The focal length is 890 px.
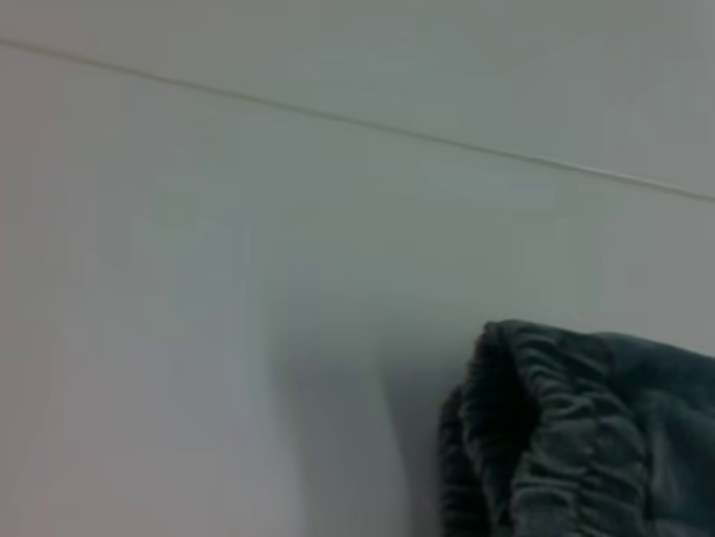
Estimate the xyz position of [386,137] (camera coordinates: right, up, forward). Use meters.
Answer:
(0.012, 0.055, 0.372)

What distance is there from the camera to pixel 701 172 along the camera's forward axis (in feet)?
1.501

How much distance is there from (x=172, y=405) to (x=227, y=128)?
0.124m

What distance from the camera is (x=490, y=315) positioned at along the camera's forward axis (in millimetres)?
326

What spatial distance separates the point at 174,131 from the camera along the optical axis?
1.057 ft

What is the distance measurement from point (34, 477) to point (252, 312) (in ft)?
0.278

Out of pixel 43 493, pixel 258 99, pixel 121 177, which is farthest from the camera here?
pixel 258 99

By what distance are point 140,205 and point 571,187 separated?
199 millimetres

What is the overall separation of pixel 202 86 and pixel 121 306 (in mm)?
116

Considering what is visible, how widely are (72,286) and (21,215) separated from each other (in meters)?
0.031

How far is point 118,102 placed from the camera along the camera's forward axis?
1.051 feet

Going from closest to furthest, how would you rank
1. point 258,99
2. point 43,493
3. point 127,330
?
1. point 43,493
2. point 127,330
3. point 258,99

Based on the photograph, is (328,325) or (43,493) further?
(328,325)

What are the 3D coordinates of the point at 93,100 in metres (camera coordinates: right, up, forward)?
(-0.094, 0.060, 0.316)

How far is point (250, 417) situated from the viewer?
0.848 ft

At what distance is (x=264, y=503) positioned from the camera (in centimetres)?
24.3

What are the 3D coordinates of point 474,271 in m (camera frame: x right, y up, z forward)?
(0.044, -0.001, 0.338)

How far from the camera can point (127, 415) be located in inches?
9.55

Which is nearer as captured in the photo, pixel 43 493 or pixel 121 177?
pixel 43 493

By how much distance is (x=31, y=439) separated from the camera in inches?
9.06

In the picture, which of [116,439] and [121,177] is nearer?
[116,439]

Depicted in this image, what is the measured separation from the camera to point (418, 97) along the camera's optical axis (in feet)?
1.317

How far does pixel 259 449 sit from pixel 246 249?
0.242ft
